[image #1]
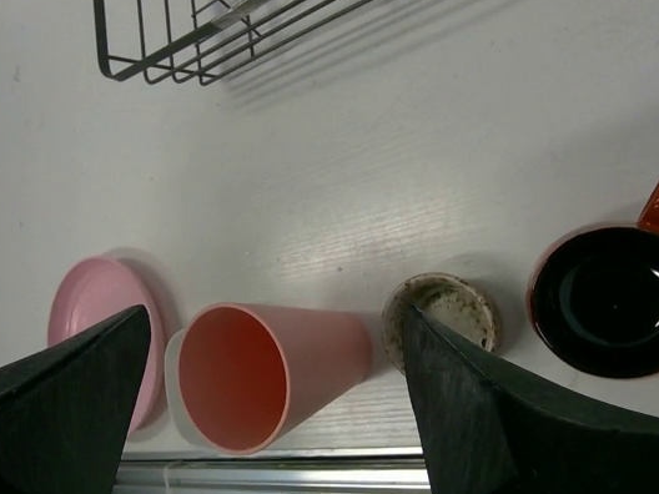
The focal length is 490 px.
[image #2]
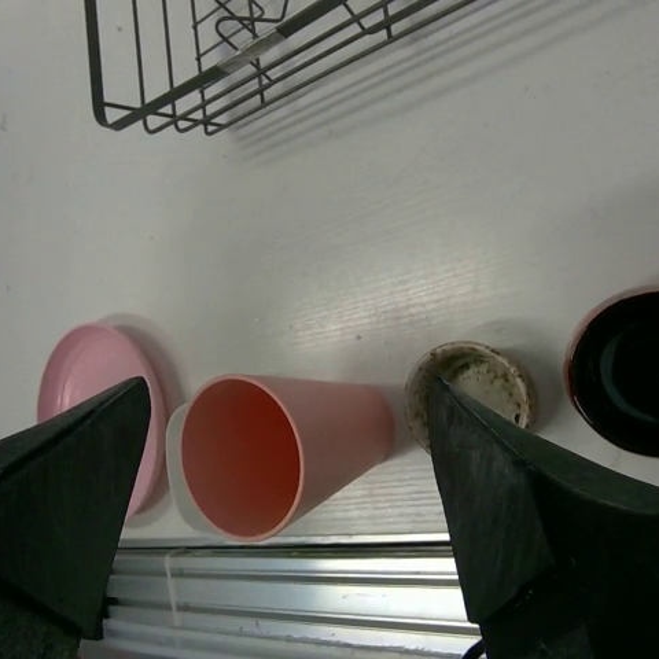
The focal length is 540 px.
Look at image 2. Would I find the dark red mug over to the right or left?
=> right
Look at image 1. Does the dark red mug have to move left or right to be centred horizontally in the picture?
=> left
